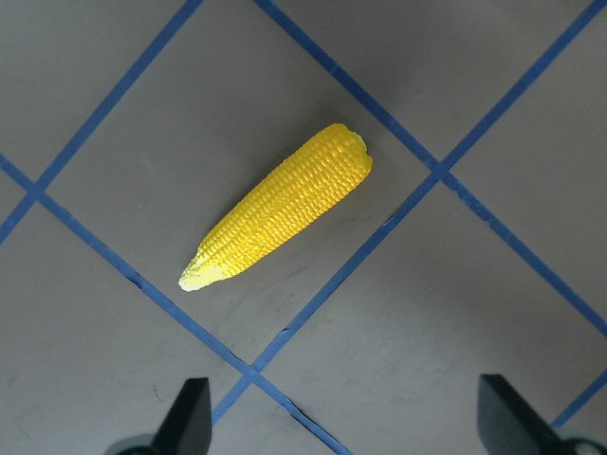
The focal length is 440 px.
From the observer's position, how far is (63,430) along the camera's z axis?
39.3 centimetres

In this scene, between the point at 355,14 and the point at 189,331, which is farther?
the point at 189,331

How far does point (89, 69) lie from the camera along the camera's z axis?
0.352 metres

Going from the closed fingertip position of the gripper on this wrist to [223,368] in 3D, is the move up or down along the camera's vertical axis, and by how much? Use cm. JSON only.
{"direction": "down", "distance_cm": 6.6}

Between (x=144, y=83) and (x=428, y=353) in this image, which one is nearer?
(x=144, y=83)

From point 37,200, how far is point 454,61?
0.362m

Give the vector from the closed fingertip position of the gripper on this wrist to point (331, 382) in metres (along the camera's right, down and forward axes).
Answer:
(0.009, 0.080, 0.228)

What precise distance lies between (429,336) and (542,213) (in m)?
0.142

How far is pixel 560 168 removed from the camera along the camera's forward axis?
0.365m

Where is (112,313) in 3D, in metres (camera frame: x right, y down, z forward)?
(-0.169, 0.075, 0.379)

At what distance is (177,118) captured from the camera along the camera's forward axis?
358 millimetres

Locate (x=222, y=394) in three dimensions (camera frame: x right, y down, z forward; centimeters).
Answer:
(-7.6, 14.9, 39.0)

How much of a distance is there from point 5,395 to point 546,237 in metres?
0.494

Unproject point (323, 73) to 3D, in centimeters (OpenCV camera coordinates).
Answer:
(1.3, -12.4, 35.4)

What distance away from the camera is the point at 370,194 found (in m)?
0.367

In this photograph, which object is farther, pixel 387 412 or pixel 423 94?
pixel 387 412

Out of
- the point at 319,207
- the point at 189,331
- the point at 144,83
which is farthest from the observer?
the point at 189,331

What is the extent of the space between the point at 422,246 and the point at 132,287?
0.822 ft

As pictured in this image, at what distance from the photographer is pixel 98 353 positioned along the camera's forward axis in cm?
38.4

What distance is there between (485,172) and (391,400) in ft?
0.707

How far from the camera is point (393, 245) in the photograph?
1.224 ft

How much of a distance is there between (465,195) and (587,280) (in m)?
0.132

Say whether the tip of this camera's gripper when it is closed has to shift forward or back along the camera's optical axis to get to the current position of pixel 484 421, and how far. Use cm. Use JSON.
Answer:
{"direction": "back", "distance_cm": 2.0}

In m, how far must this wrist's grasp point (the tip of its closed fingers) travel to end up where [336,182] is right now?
0.186

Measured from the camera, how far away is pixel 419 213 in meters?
0.370

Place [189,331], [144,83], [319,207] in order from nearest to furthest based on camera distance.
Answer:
1. [319,207]
2. [144,83]
3. [189,331]

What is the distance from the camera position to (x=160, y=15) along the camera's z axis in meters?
0.347
